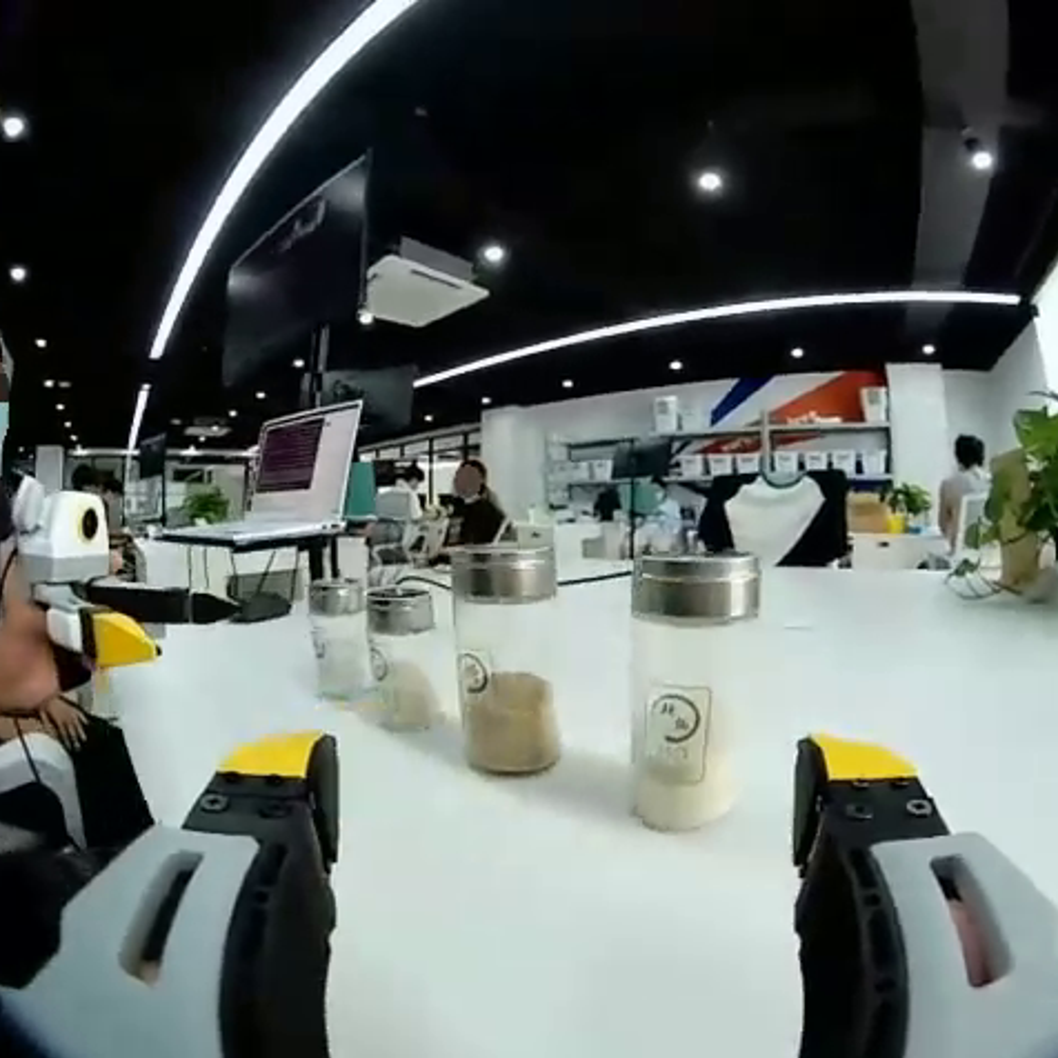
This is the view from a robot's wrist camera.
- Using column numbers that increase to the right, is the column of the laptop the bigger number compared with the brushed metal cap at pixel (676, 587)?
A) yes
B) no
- B)
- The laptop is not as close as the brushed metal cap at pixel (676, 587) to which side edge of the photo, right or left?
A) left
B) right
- B)
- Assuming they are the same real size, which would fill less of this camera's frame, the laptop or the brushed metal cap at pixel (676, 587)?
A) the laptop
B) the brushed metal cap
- A)
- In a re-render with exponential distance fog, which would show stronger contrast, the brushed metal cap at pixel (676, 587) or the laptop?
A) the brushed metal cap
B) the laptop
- A)
